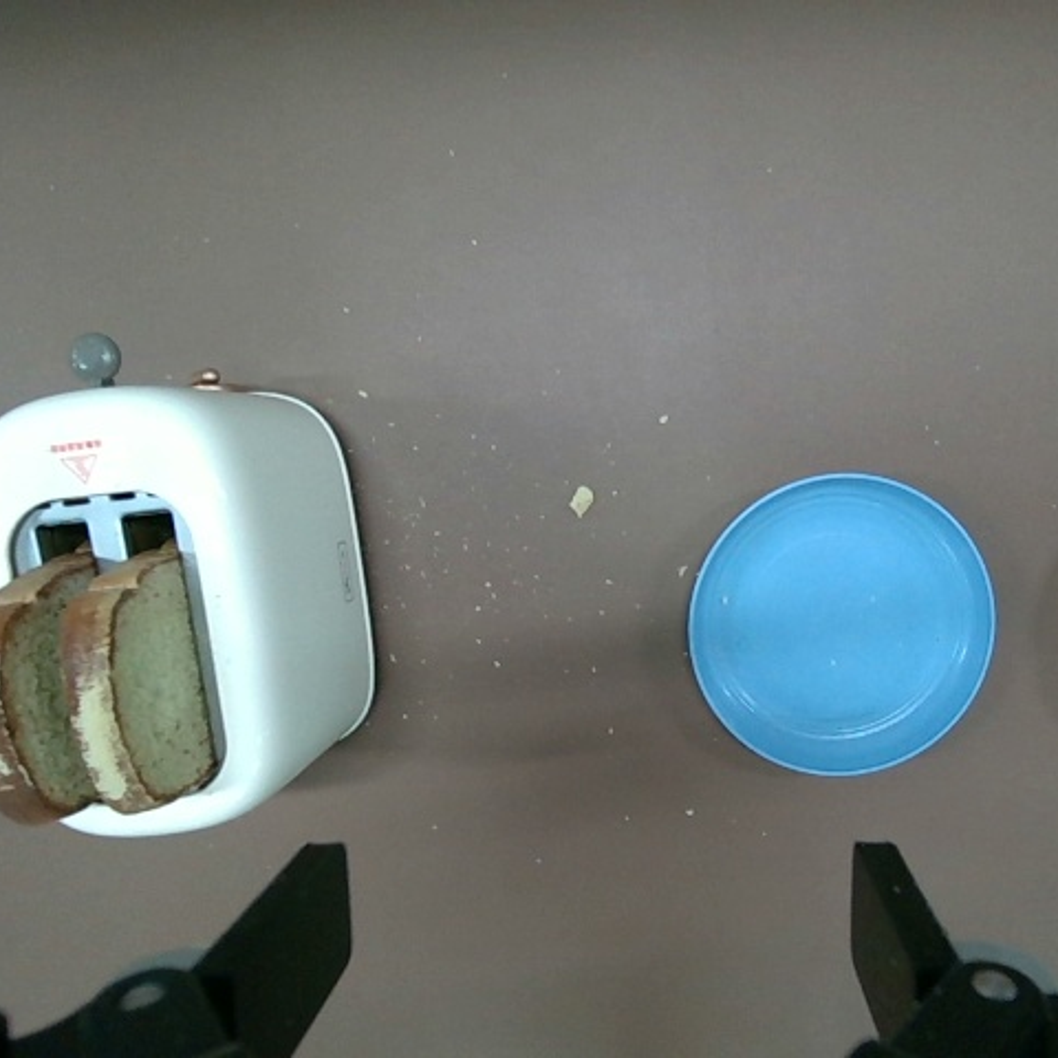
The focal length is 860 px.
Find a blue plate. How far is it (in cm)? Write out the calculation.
Position in the image: (843, 594)
Endpoints: (733, 733), (950, 516)
Apparent size = √((950 - 733)² + (733 - 516)²) = 307 px
Actual size ≈ 19.8 cm
Distance = focal length × actual size / apparent size = 860 × 19.8 / 307 = 55.5 cm
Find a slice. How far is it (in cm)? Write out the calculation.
Position in the image: (5, 671)
Endpoints: (21, 821), (23, 576)
Apparent size = √((23 - 21)² + (821 - 576)²) = 245 px
Actual size ≈ 10.4 cm
Distance = focal length × actual size / apparent size = 860 × 10.4 / 245 = 36.5 cm
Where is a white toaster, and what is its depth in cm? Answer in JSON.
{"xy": [225, 472], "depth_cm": 40.7}
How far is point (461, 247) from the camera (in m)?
0.543
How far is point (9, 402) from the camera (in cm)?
55.3
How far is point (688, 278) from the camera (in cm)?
54.6
